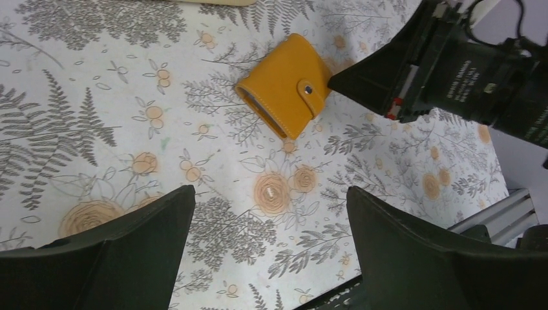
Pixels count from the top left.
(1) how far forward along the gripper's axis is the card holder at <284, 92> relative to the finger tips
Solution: about 14.6 cm
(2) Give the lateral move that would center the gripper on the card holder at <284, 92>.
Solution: 1.1 cm right
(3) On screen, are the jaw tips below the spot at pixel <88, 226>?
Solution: no
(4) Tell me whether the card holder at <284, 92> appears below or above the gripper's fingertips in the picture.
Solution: above
